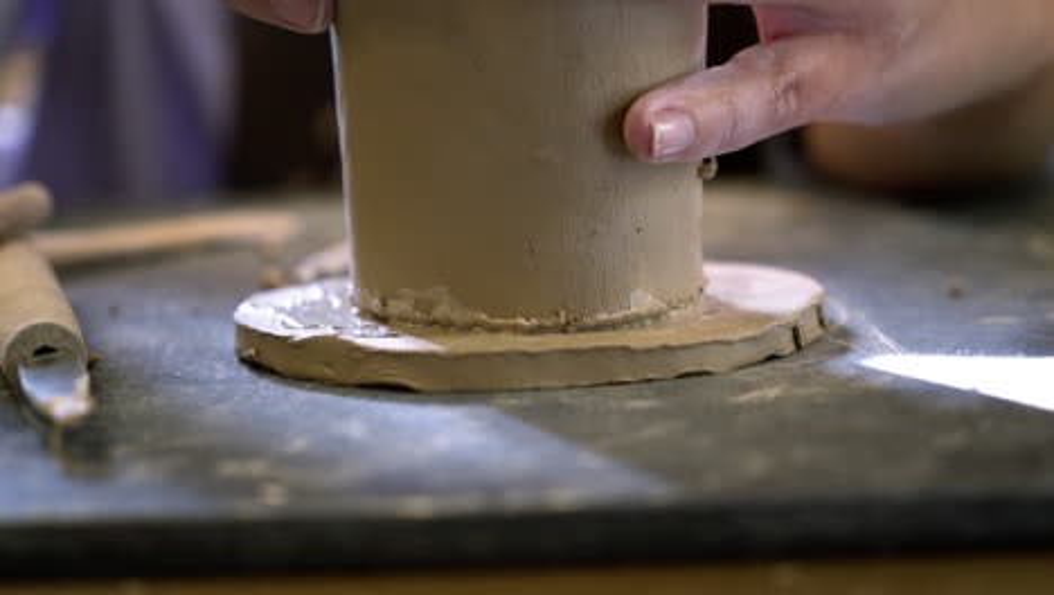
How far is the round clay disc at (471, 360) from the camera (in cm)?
55.0
